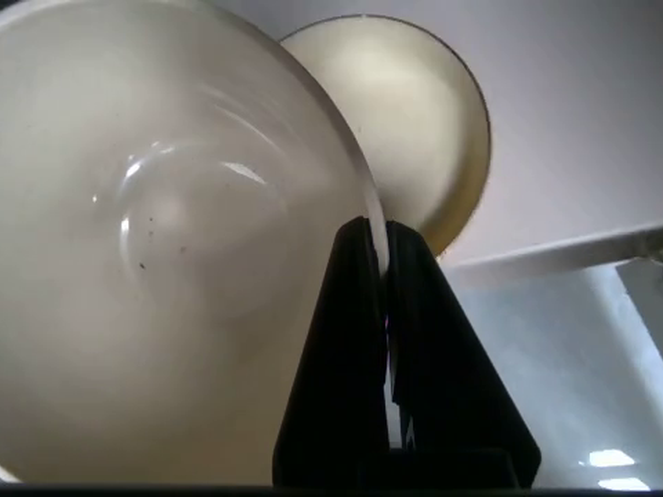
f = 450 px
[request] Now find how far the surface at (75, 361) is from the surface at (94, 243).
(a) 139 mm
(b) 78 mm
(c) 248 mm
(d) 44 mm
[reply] (d) 44 mm
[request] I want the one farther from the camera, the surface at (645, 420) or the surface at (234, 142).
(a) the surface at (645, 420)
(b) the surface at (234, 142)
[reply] (a) the surface at (645, 420)
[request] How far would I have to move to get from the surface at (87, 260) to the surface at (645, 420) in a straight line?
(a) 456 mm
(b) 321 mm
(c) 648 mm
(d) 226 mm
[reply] (c) 648 mm
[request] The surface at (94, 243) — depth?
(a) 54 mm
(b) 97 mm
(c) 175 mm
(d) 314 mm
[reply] (c) 175 mm
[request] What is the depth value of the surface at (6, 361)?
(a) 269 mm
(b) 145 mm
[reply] (b) 145 mm
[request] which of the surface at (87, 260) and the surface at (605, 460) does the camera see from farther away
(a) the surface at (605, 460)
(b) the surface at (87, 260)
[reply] (a) the surface at (605, 460)
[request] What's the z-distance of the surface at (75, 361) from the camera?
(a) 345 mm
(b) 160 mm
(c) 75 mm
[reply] (b) 160 mm
